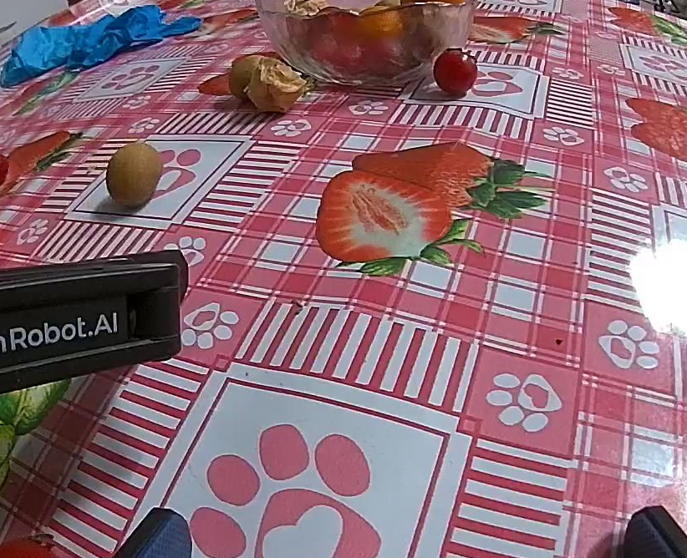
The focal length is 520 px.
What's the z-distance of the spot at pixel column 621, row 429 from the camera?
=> 4.6 inches
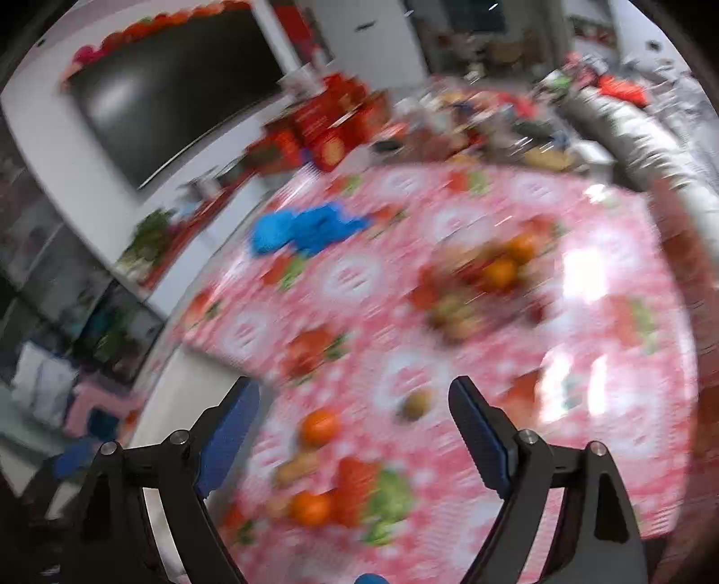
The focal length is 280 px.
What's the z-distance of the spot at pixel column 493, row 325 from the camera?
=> 10.6 inches
